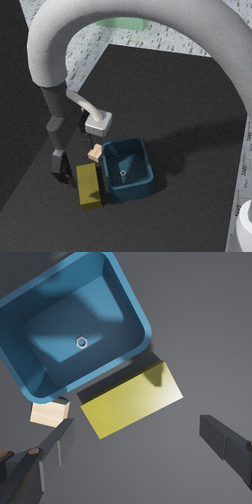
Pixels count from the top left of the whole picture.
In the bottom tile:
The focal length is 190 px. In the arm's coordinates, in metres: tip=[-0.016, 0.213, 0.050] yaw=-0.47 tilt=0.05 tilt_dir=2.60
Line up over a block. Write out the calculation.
Block: at (131, 399)
Spot straight below the gripper: (135, 401)
Error right in the picture ≈ -0.005 m
Error up in the picture ≈ 0.002 m
Picture right, in the arm's axes = (cos(yaw), sin(yaw)) = (cos(-0.47), sin(-0.47)) = (0.892, -0.453)
Picture up, in the arm's axes = (-sin(yaw), cos(yaw)) = (0.453, 0.892)
Move = error right × picture right + error up × picture up = -0.005 × (0.892, -0.453) + 0.002 × (0.453, 0.892) = (-0.004, 0.004) m
New position = tip + move = (-0.016, 0.213) + (-0.004, 0.004) = (-0.020, 0.217) m
Length of the move = √((-0.004)² + 0.004²) = 0.006 m
Lined up before moving (within 0.02 m)? 0.006 < 0.02, so yes
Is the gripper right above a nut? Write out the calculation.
Nut: at (78, 341)
Spot straight below the gripper: (135, 401)
Error right in the picture ≈ -0.066 m
Error up in the picture ≈ 0.068 m
Picture right, in the arm's axes = (cos(yaw), sin(yaw)) = (cos(-0.47), sin(-0.47)) = (0.892, -0.453)
Picture up, in the arm's axes = (-sin(yaw), cos(yaw)) = (0.453, 0.892)
Move = error right × picture right + error up × picture up = -0.066 × (0.892, -0.453) + 0.068 × (0.453, 0.892) = (-0.028, 0.091) m
New position = tip + move = (-0.016, 0.213) + (-0.028, 0.091) = (-0.044, 0.304) m
Length of the move = √((-0.028)² + 0.091²) = 0.095 m
Lined up (within 0.02 m)? 0.095 ≥ 0.02, so no
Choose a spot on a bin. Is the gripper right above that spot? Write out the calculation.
Bin: at (67, 317)
Spot straight below the gripper: (135, 401)
Error right in the picture ≈ -0.080 m
Error up in the picture ≈ 0.097 m
Picture right, in the arm's axes = (cos(yaw), sin(yaw)) = (cos(-0.47), sin(-0.47)) = (0.892, -0.453)
Picture up, in the arm's axes = (-sin(yaw), cos(yaw)) = (0.453, 0.892)
Move = error right × picture right + error up × picture up = -0.080 × (0.892, -0.453) + 0.097 × (0.453, 0.892) = (-0.027, 0.123) m
New position = tip + move = (-0.016, 0.213) + (-0.027, 0.123) = (-0.043, 0.336) m
Length of the move = √((-0.027)² + 0.123²) = 0.126 m
Lined up (within 0.02 m)? 0.126 ≥ 0.02, so no
